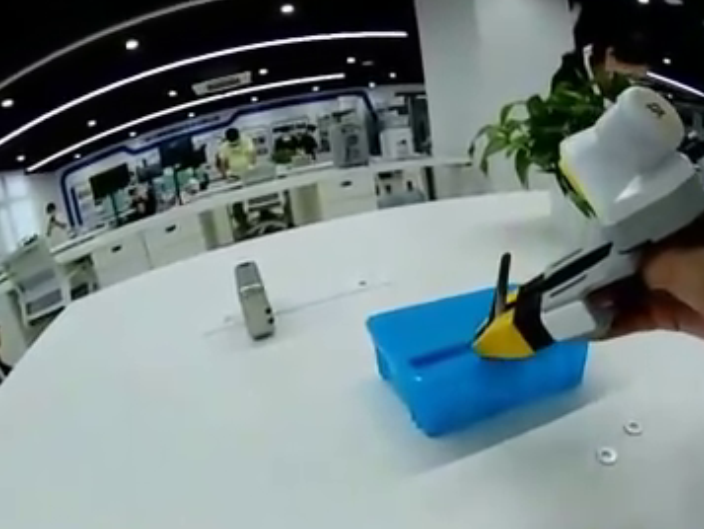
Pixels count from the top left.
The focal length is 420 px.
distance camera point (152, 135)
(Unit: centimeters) Point (152, 135) sits about 491.1 cm away.
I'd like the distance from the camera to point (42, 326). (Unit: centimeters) Roughly 214.5 cm from the viewpoint.
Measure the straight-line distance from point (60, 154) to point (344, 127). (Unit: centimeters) ~420.1 cm
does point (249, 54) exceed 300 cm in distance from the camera Yes.
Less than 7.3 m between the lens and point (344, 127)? Yes.
